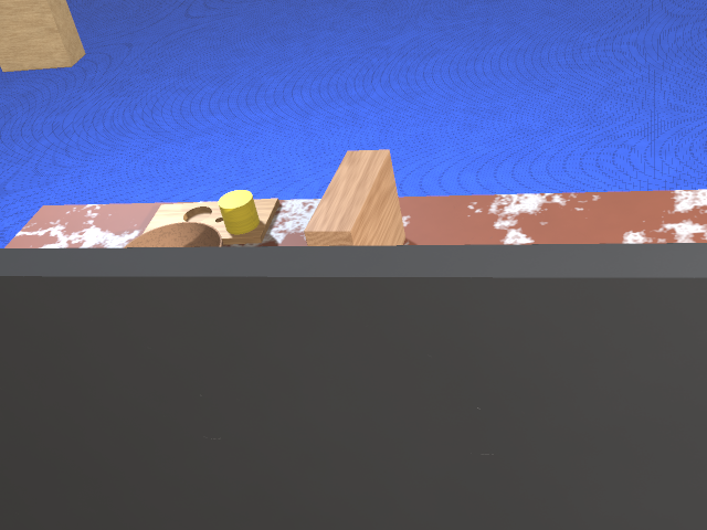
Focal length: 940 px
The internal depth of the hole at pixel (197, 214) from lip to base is 0.8 centimeters.
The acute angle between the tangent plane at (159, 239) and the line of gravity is 6 degrees.
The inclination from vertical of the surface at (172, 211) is 90 degrees.
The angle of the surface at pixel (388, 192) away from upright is 0 degrees.
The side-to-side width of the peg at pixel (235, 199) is 4.3 centimeters.
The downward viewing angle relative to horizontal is 34 degrees.
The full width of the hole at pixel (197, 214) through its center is 3.8 centimeters.
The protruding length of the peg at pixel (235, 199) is 3.8 centimeters.
